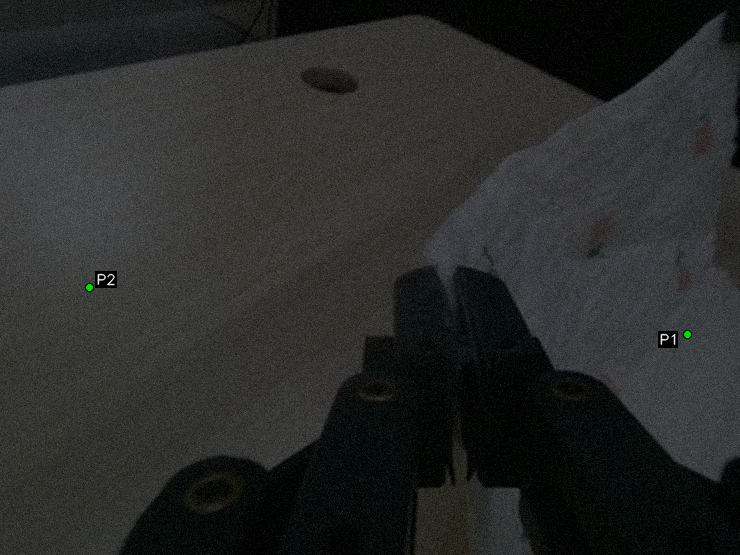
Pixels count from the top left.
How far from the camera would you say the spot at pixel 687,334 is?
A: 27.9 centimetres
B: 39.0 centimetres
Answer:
A
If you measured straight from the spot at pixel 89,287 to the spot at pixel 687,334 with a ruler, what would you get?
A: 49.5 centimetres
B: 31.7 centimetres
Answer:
B
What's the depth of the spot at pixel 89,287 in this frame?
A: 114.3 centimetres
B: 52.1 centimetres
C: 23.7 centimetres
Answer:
C
